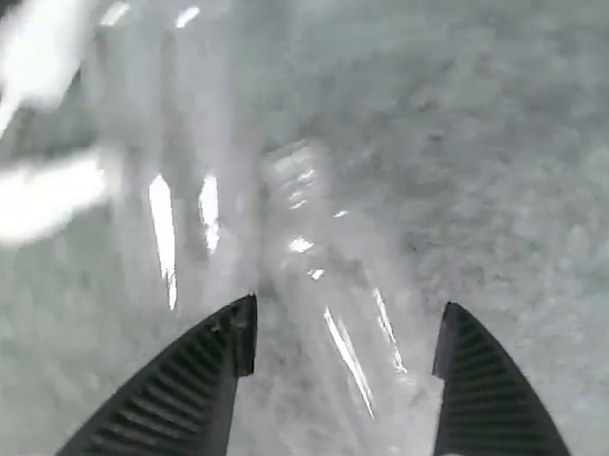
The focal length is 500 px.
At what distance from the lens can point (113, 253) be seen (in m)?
0.17

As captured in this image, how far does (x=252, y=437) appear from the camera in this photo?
0.663 feet

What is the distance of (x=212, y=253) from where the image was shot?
17.6cm

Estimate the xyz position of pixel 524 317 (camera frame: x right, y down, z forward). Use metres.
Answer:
(0.083, 0.034, 0.186)

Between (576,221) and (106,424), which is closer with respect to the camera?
(106,424)

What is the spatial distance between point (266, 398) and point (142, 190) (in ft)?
0.31

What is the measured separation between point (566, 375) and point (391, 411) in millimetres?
70

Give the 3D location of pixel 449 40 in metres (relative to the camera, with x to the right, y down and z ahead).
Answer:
(0.045, -0.058, 0.155)

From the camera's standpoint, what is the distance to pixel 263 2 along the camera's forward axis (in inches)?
5.97

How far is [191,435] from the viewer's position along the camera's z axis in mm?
87

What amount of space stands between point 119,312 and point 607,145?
180mm

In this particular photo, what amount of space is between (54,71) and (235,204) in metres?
0.07

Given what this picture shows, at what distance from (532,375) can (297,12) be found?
0.521 feet

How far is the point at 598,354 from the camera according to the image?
0.628 ft

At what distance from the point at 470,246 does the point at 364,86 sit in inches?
2.66

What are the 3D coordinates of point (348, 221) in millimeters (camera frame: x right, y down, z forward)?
(15, -2, 173)

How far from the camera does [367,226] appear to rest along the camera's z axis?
17.3cm

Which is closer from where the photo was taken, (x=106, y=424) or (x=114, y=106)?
(x=106, y=424)

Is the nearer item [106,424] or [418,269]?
[106,424]

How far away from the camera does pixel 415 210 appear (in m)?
0.17

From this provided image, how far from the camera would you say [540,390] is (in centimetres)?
19.6
